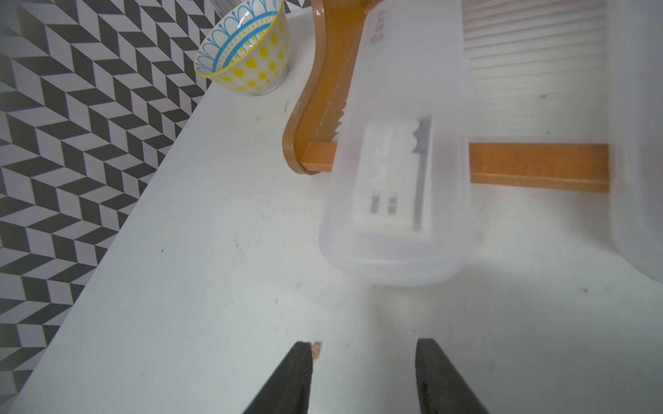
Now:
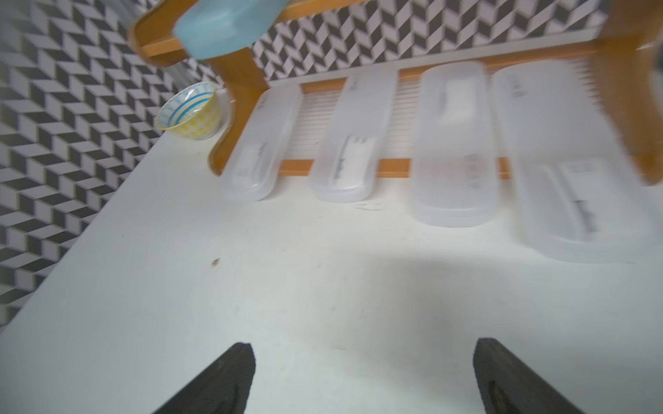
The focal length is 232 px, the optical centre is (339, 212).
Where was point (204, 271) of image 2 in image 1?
hidden
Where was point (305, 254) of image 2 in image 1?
out of view
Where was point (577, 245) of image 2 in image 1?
out of view
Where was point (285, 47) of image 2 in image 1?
out of view
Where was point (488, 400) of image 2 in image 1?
on the gripper
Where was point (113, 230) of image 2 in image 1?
[149, 240]
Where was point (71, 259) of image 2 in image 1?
[102, 278]
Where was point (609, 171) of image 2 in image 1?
out of view
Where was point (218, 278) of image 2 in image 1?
out of view
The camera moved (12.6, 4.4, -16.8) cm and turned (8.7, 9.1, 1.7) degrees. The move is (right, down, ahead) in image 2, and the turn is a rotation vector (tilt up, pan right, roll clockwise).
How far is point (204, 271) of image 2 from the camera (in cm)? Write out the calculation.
In image 1: hidden, so can't triangulate
Estimated depth ~ 28.4 cm
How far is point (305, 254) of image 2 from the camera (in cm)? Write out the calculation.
In image 1: out of view, so can't triangulate
Estimated depth ~ 25.7 cm
